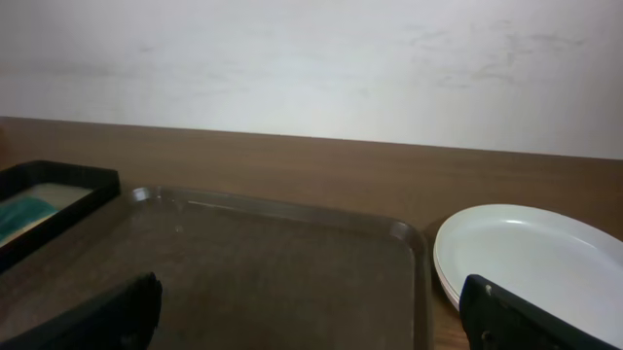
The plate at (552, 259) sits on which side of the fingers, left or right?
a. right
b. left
a
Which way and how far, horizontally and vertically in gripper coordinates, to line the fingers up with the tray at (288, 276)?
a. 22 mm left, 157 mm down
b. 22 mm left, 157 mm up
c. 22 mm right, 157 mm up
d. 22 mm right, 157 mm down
a
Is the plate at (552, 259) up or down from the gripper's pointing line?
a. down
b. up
a
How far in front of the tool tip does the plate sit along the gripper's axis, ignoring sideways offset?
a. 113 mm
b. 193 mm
b
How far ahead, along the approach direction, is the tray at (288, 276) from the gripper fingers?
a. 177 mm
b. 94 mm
a
